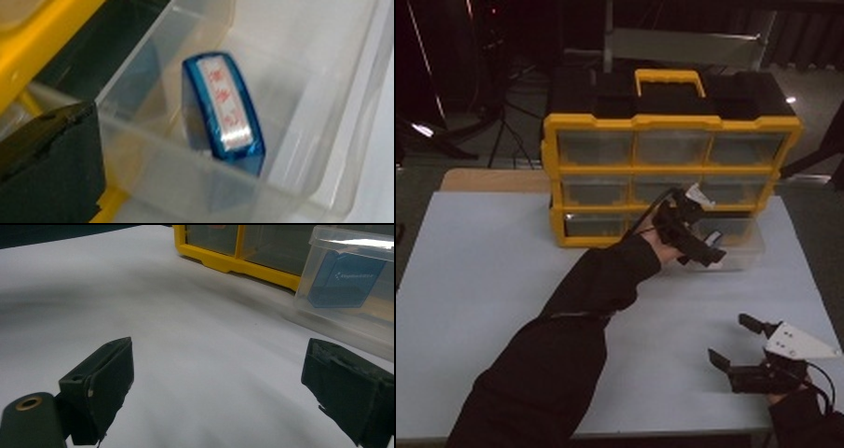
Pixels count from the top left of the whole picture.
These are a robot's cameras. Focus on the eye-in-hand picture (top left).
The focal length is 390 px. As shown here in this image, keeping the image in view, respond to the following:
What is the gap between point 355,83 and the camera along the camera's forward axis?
12.0 centimetres

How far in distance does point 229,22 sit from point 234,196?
0.436 ft

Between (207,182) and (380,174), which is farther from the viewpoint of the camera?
(380,174)

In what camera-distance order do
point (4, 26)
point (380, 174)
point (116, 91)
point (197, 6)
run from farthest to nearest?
point (380, 174), point (197, 6), point (116, 91), point (4, 26)

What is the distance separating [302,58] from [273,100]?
0.034 m

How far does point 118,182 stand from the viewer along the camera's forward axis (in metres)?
0.170

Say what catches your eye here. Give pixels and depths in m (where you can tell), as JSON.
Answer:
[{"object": "blue stamp", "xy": [224, 113], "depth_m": 0.139}, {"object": "clear drawer", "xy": [343, 68]}]

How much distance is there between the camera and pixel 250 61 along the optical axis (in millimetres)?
245

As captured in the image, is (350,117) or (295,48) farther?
(295,48)

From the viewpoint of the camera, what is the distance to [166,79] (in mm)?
162

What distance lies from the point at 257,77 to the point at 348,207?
14.9 centimetres

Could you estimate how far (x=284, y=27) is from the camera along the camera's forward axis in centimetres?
22.0

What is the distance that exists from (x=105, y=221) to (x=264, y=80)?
12.1 cm

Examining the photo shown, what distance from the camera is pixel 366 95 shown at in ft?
0.393

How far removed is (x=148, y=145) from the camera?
0.113m

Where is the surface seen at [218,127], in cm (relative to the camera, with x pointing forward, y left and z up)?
(13.7, -0.8, -0.6)

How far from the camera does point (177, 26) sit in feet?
0.496

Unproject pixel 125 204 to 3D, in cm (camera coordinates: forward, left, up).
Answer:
(20.6, 3.5, -4.7)
